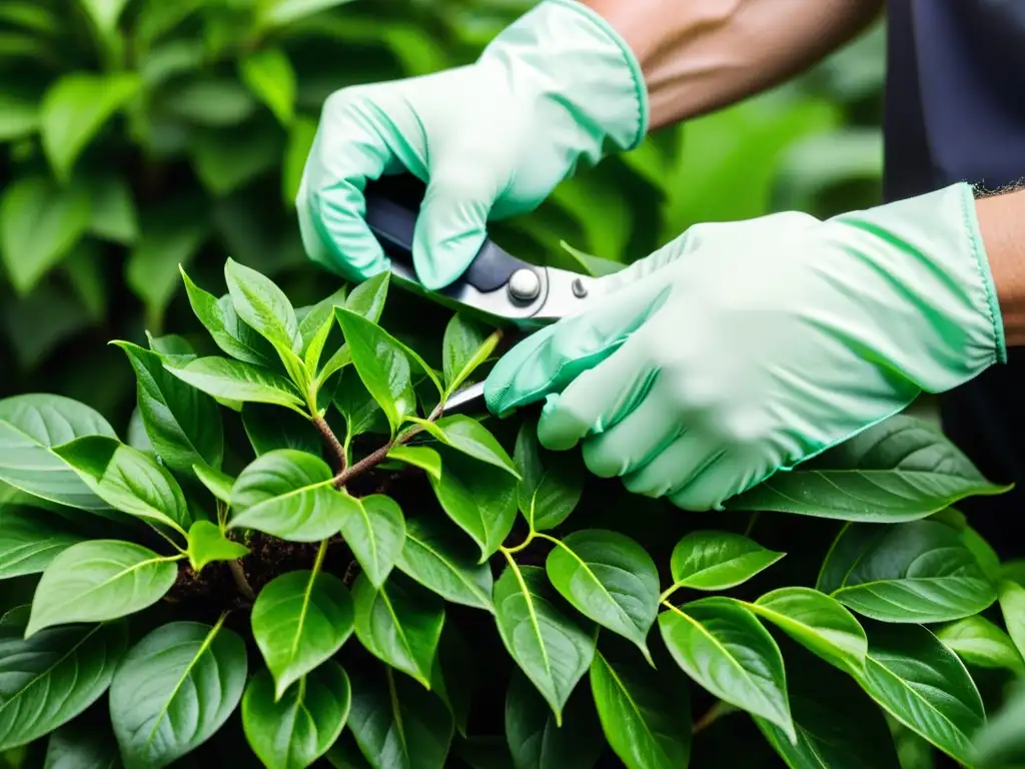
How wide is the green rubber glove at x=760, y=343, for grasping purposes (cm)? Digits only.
8.9
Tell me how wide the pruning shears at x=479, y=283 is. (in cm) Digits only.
6.7
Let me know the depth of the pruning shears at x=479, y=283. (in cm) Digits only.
55.9
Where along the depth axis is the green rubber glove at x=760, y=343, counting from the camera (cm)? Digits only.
50.7
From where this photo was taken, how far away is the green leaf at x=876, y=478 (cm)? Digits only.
52.4
